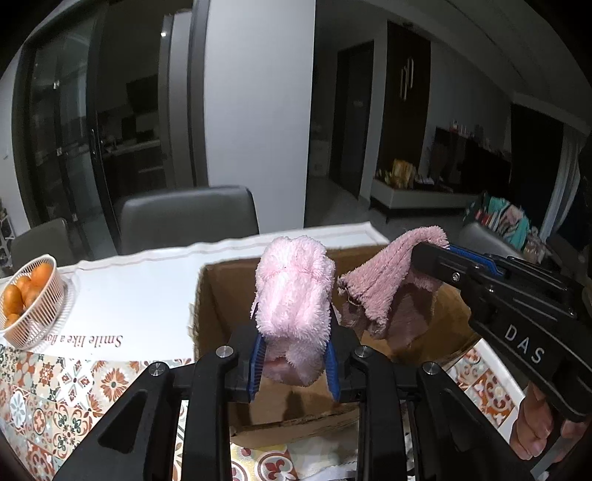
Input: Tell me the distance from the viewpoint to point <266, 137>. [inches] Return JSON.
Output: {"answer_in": 45.6}
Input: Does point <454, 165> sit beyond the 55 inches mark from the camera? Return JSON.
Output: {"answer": true}
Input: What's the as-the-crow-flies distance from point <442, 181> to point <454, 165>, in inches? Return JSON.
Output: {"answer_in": 17.1}
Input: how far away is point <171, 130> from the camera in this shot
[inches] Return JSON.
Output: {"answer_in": 44.3}
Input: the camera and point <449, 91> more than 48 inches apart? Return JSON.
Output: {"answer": true}
